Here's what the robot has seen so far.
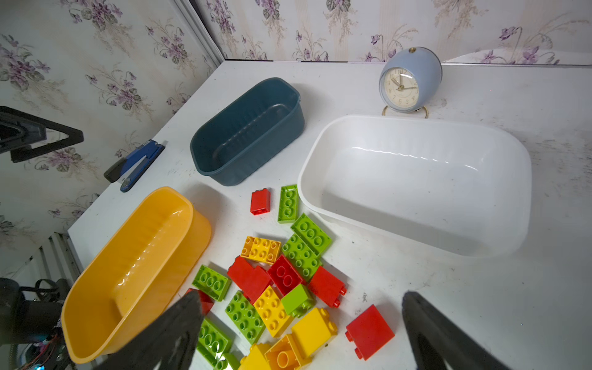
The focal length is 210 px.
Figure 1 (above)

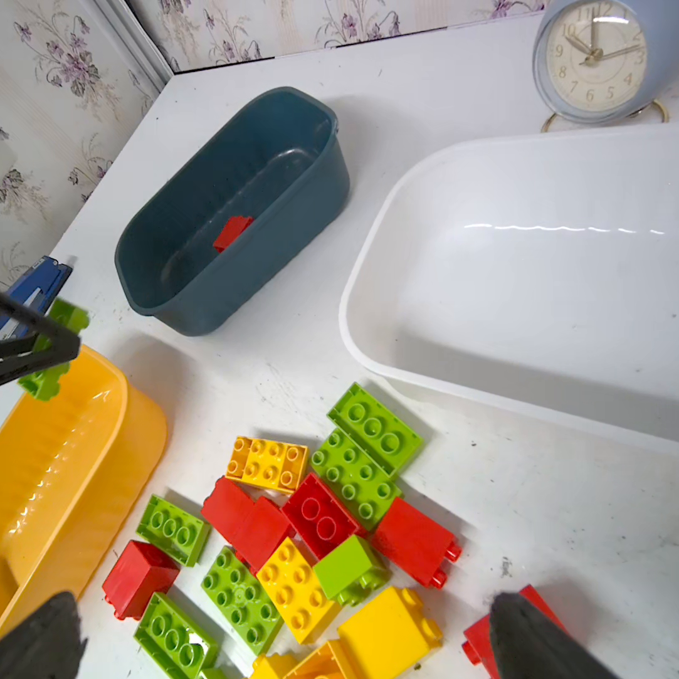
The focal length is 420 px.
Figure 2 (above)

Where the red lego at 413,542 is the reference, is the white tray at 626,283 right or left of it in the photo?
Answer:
right
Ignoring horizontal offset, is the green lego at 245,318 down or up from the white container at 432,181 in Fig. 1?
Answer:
down
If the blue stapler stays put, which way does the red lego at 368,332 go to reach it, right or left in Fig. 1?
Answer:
left
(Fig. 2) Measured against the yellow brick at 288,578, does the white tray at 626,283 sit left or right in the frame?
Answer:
right
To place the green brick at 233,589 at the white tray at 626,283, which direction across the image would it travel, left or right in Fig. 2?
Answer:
right
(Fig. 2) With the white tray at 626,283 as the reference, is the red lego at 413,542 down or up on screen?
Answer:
down
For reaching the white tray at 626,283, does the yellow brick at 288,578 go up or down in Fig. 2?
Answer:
up
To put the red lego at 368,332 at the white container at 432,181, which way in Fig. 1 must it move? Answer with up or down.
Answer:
up
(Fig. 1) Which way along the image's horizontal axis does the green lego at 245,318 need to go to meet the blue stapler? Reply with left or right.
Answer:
left
